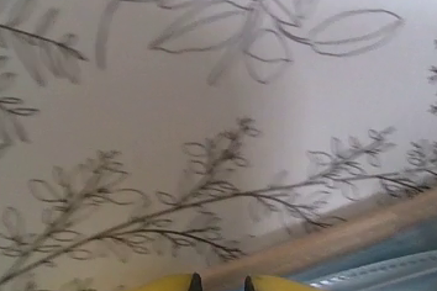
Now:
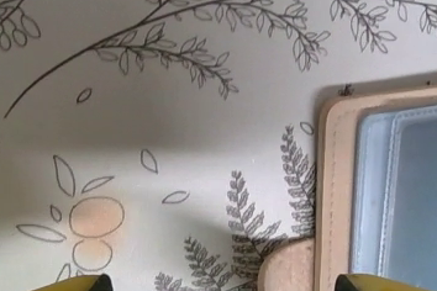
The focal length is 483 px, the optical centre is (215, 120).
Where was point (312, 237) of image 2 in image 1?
out of view
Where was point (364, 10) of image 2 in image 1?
[297, 201]
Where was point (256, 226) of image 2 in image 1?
out of view
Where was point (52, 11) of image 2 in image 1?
out of view
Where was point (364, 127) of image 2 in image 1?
out of view
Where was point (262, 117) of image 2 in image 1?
out of view
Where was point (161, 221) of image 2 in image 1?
out of view
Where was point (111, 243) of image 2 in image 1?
out of view
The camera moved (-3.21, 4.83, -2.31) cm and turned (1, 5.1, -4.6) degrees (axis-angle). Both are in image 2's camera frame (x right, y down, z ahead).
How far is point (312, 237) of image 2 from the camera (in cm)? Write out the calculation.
In image 1: out of view, so can't triangulate
Estimated depth: about 14.0 cm
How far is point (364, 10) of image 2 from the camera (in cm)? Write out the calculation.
In image 1: (297, 201)
Lens distortion: small
Corrected for the turn = (297, 201) rotated by (-1, -5.1, 4.6) degrees = (247, 213)
Parallax in y = 213 - 10 = 203 px
Pixels from centre = 213 - 120 = 93 px
Depth = (focal length * move down - pixels from centre * move ahead) / parallax = (483 * 4.83 - 93 * (-2.31)) / 203 = (2332.89 - (-214.83)) / 203 = 2547.72 / 203 = 12.6 cm
